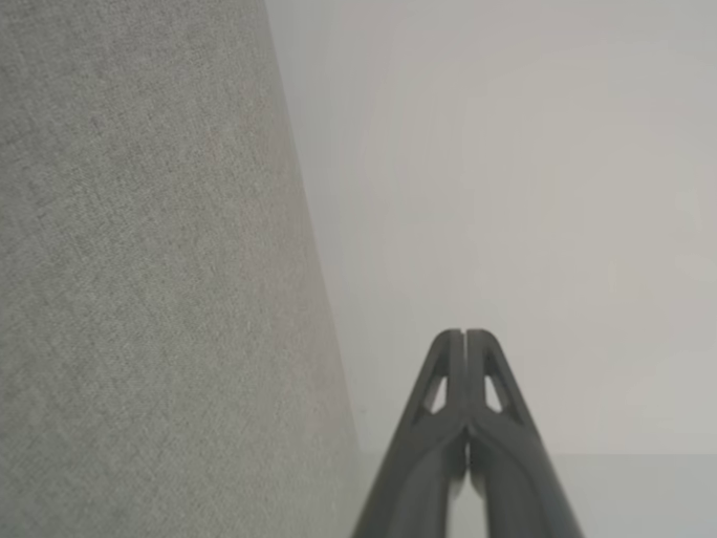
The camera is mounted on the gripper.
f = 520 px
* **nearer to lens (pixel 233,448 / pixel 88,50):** pixel 88,50
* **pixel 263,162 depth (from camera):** 12 in
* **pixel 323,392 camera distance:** 16 in
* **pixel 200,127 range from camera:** 10 in
